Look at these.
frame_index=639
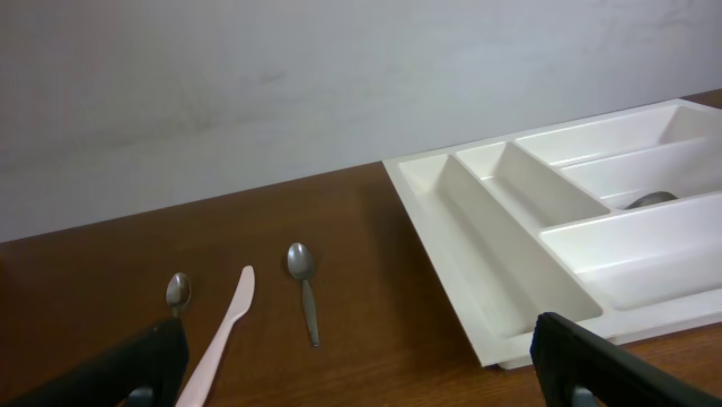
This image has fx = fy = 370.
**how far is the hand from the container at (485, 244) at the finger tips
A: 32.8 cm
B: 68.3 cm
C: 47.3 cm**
A

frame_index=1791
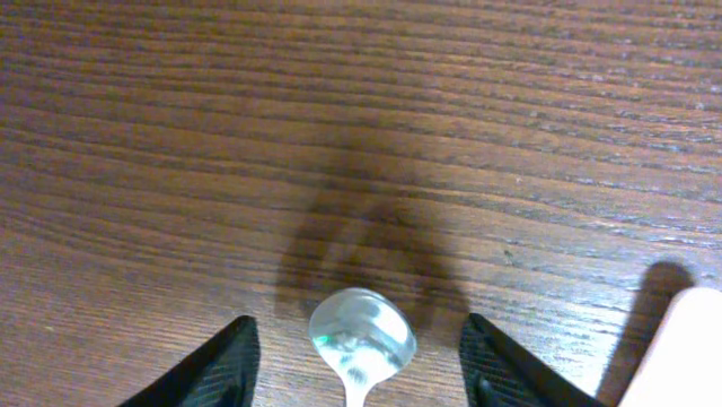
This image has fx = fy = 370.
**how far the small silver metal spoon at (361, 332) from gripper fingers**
1.0 cm

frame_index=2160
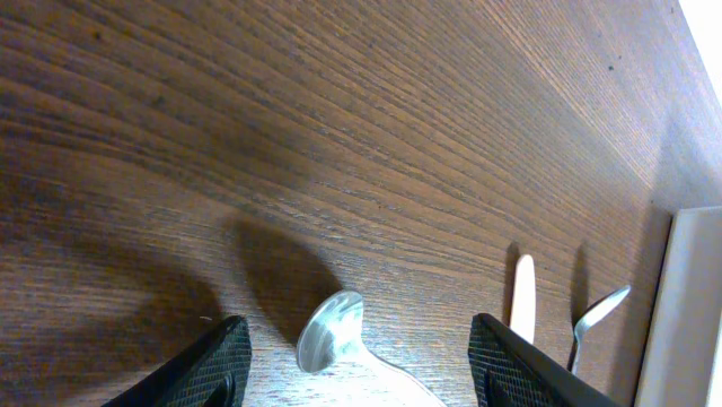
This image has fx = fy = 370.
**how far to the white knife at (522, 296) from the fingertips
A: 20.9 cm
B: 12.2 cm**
B

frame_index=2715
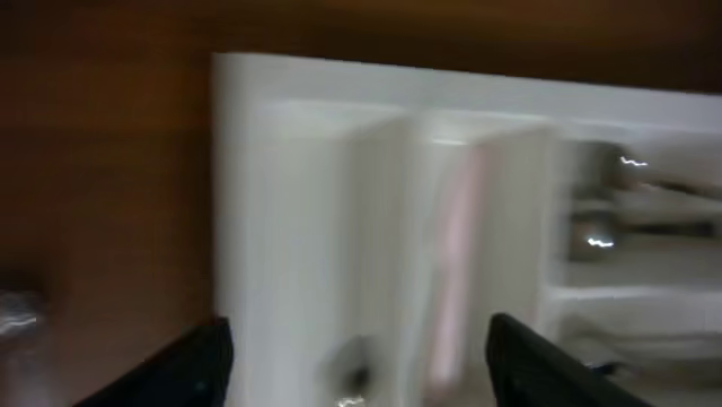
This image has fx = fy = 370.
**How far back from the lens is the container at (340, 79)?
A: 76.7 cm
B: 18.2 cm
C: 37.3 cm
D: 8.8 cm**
B

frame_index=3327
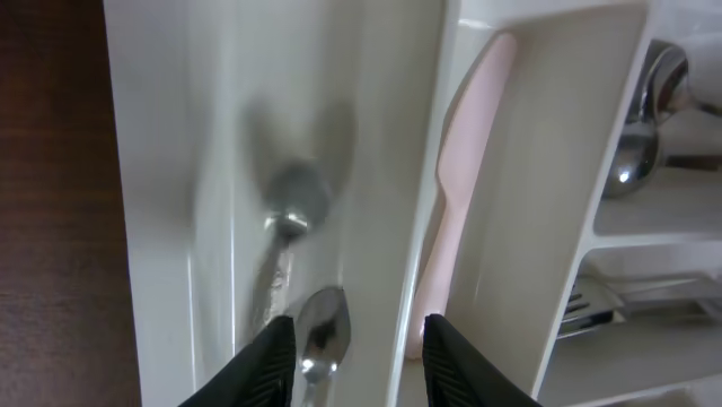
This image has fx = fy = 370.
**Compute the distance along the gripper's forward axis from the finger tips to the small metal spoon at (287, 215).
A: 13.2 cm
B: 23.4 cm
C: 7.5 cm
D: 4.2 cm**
C

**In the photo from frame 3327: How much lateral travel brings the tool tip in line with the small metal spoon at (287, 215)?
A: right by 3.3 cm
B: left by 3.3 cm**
B

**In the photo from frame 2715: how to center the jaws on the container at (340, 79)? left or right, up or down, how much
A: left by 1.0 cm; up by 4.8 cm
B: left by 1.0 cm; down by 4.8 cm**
A

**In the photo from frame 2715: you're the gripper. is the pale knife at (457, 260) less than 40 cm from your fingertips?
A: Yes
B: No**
A

